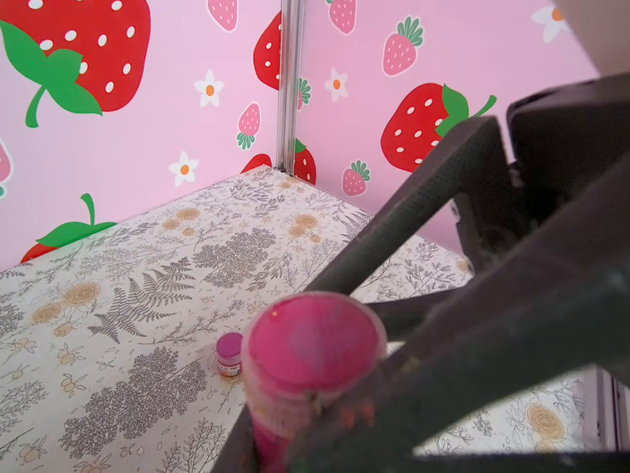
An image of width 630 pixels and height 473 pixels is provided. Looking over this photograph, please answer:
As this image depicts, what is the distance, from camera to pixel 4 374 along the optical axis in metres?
0.360

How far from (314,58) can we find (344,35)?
0.085 m

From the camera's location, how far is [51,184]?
48.0 centimetres

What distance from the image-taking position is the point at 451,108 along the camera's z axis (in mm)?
546

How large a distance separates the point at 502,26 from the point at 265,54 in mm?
432

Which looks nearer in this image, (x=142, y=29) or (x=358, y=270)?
(x=358, y=270)

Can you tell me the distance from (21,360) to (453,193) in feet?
1.540

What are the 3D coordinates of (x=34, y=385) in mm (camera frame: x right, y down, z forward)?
(-281, 139, 352)

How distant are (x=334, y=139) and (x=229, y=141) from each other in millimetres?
225

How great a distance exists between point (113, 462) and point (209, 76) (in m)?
0.539

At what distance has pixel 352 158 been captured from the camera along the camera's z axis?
28.25 inches

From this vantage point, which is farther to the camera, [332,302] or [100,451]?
[100,451]

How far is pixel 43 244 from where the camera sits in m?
0.504

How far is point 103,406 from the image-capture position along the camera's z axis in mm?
342

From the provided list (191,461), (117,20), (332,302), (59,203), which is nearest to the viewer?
(332,302)

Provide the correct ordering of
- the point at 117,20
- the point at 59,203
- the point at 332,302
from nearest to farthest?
the point at 332,302, the point at 117,20, the point at 59,203

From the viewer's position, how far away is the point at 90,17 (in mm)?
433

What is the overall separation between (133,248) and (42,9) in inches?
11.79

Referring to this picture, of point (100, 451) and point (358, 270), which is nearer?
point (358, 270)

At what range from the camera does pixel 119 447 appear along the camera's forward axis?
31.5cm

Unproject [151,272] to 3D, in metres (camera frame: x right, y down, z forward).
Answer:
(-0.234, 0.047, 0.492)

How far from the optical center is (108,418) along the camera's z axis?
1.092 feet

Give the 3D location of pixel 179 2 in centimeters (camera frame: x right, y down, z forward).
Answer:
(-20.5, -33.4, 50.5)
